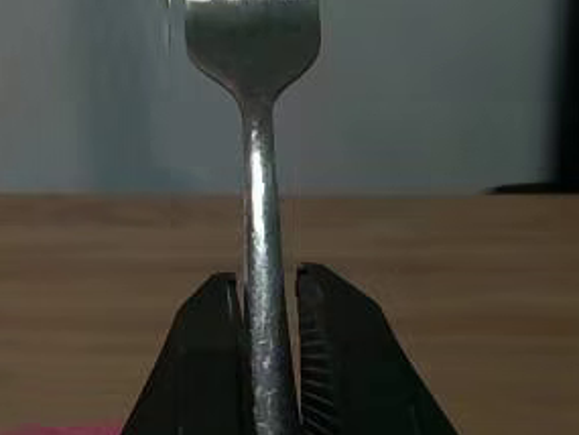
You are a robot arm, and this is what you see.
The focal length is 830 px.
What depth does the camera see pixel (387, 403) at?
Answer: Around 8 centimetres.
Could you estimate how much farther pixel (549, 88) is from the camera than pixel (324, 340)?
Answer: Around 102 centimetres.
What is the distance between pixel (141, 411) and pixel (549, 88), measured point to point?
Answer: Around 110 centimetres.
How far away does pixel (208, 334) sit from the point where this was shot?
Answer: Around 9 centimetres.
What is the distance between pixel (360, 334) and pixel (387, 403), measured point to point?
Answer: Around 1 centimetre.
